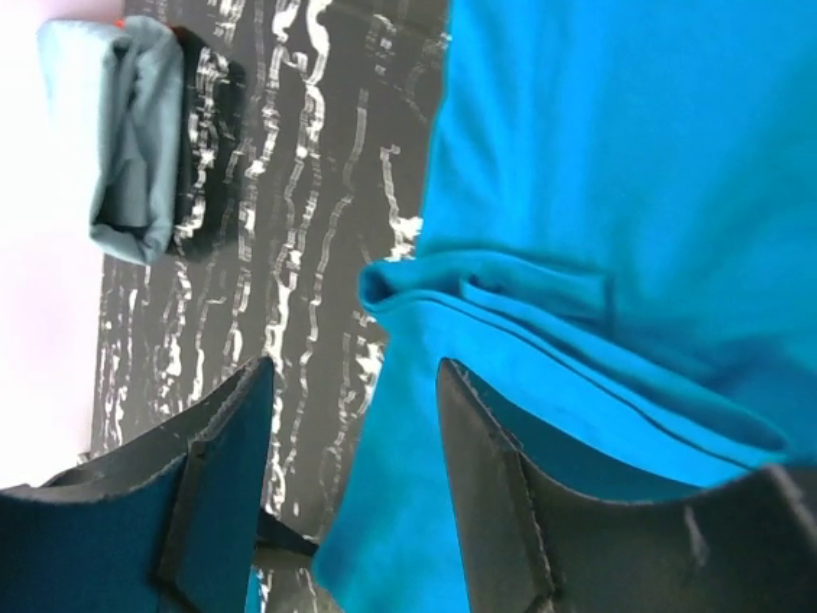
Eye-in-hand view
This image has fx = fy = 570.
To reach the teal cloth @ 616,260, the grey-blue cloth @ 114,78 would have to move horizontally in the image, toward the right.
toward the teal cloth @ 616,260, the camera-relative depth direction for the grey-blue cloth @ 114,78: closer
